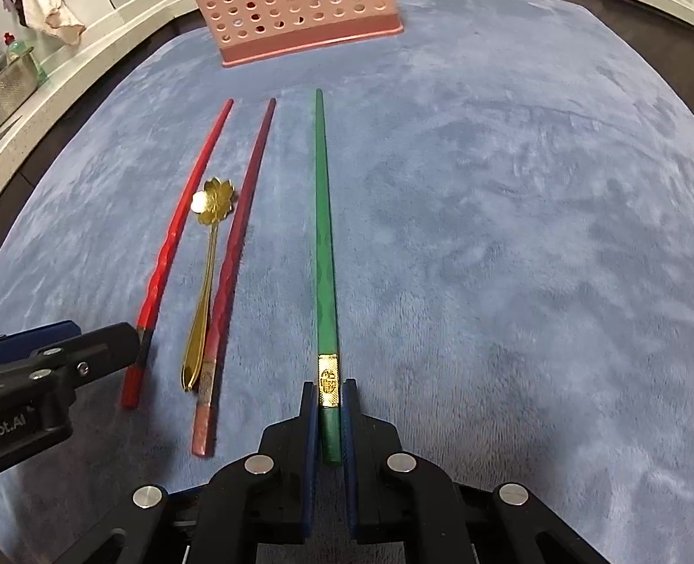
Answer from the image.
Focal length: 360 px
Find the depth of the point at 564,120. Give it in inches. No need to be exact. 7 in
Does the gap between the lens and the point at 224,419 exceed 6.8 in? no
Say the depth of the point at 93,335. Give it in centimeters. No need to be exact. 11 cm
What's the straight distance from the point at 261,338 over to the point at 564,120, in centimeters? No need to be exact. 22 cm
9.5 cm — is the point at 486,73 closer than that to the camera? no
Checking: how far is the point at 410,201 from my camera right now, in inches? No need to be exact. 7 in
